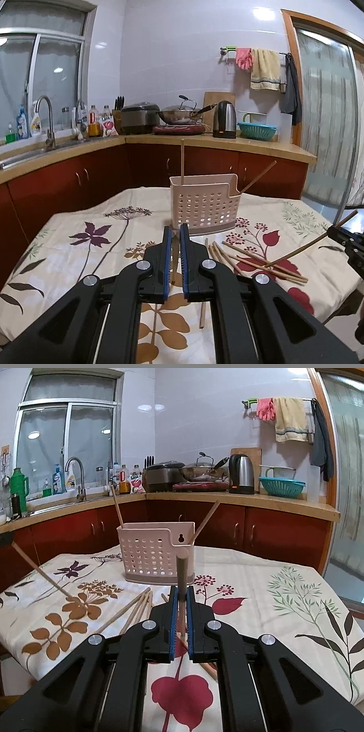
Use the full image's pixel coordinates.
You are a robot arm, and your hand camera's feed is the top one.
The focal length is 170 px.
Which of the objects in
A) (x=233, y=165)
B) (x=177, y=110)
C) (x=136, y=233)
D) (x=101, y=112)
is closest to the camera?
(x=136, y=233)

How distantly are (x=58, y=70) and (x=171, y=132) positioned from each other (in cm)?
130.4

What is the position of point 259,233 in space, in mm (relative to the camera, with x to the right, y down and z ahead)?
(224, 146, 442)

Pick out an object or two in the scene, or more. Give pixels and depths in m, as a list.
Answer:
- utensil holder [202, 202]: 0.409 m
- table [67, 251]: 0.336 m
- L-shaped countertop [257, 144]: 0.819 m

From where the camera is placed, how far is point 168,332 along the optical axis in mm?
192

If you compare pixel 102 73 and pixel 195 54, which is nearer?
pixel 195 54

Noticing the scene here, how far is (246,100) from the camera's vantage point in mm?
1188

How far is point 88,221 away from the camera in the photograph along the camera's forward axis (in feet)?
1.55

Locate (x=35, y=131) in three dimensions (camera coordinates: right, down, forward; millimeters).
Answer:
(-1093, -398, 892)

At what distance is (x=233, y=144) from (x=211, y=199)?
490 mm

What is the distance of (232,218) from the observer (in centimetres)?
45.6

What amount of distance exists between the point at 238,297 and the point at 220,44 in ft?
5.33

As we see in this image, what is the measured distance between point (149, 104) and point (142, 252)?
113.9 centimetres

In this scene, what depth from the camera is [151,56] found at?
1344mm

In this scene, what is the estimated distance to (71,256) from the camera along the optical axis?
32.7cm

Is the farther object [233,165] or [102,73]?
[102,73]

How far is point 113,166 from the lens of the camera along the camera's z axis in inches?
39.86

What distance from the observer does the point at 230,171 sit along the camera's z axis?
2.813 feet
